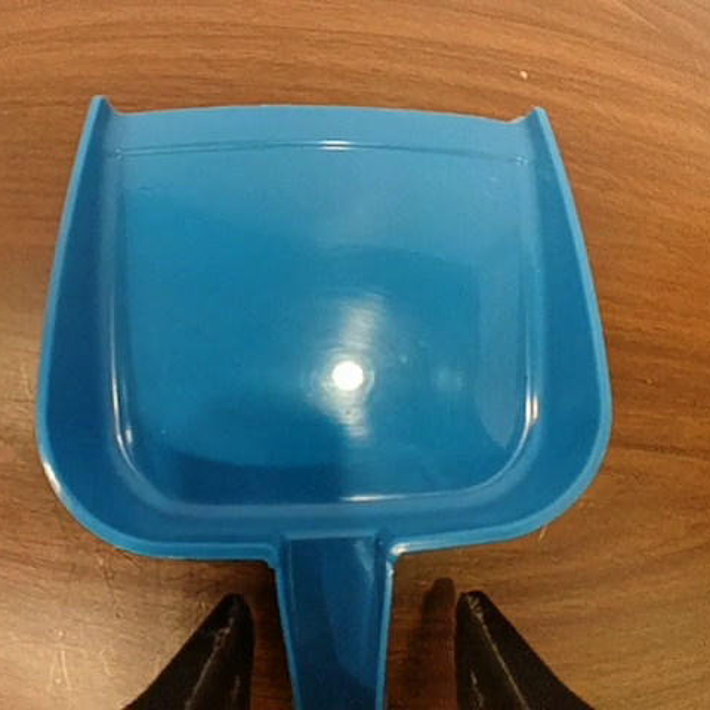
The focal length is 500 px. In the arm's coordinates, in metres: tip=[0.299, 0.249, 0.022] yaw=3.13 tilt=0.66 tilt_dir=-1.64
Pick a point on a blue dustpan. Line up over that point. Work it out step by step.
Blue dustpan: at (324, 366)
Where the gripper would land: (354, 620)
Offset right in the image ≈ -0.006 m
Offset up in the image ≈ 0.055 m
Image right, in the arm's axes = (cos(yaw), sin(yaw)) = (cos(3.13), sin(3.13)) = (-1.000, 0.012)
Image up, in the arm's axes = (-sin(yaw), cos(yaw)) = (-0.012, -1.000)
Move = offset right * image right + offset up * image up = -0.006 * (-1.000, 0.012) + 0.055 * (-0.012, -1.000) = (0.005, -0.055) m
Target = tip + move = (0.299, 0.249) + (0.005, -0.055) = (0.304, 0.194) m
Distance to move = sqrt(0.005^2 + (-0.055)^2) = 0.055 m
Lined up before moving (within 0.02 m)? 0.055 >= 0.02, so no
